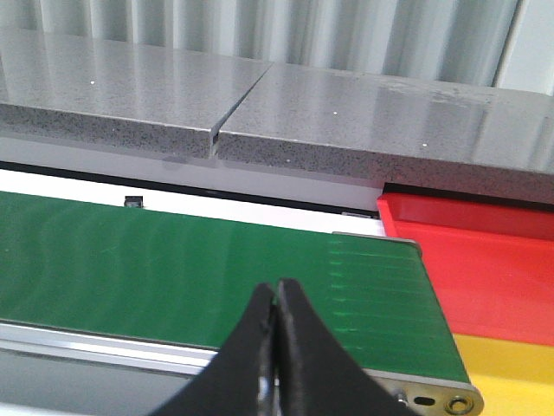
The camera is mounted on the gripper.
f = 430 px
(1) Would a person facing the camera need to reach to their left to get the yellow tray near <511, 373>?
Solution: Yes.
(2) To put the yellow tray near <511, 373> dead centre, is aiming the camera a bit more to the left the correct fix?
Solution: No.
